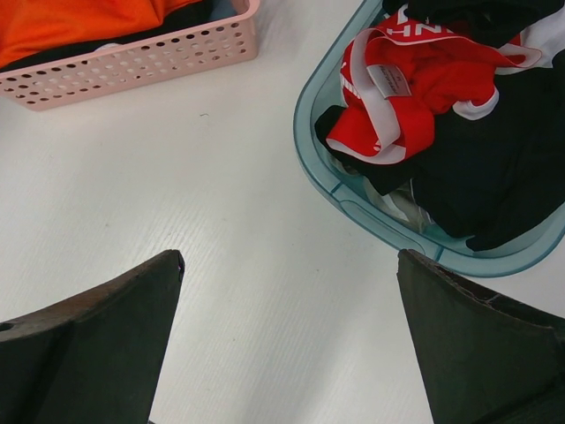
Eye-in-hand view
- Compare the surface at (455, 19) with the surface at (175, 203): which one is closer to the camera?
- The surface at (455, 19), I think.
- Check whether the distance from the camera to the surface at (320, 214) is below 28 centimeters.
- no
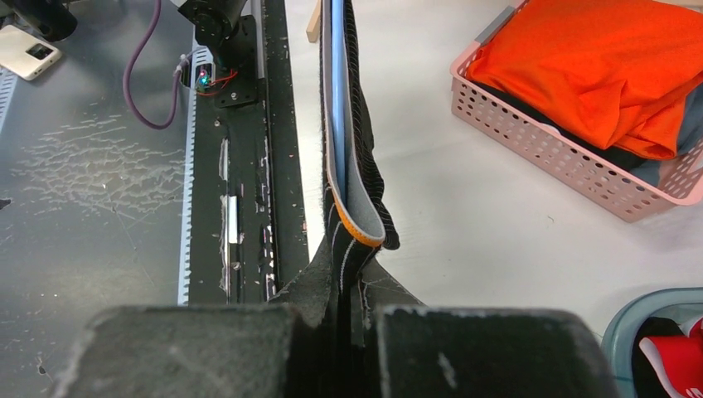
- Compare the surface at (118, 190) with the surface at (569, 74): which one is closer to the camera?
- The surface at (569, 74), I think.
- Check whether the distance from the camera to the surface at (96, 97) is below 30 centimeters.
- no
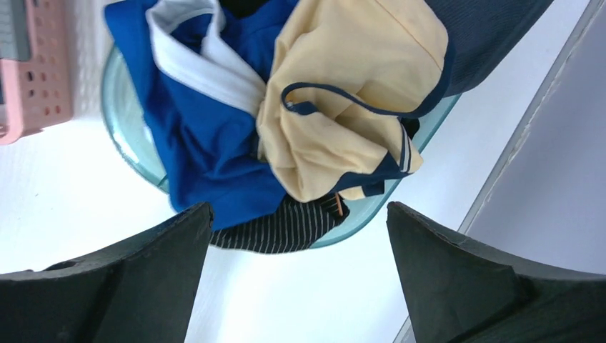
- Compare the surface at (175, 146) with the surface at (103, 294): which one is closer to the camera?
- The surface at (103, 294), I think.
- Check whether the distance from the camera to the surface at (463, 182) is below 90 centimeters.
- yes
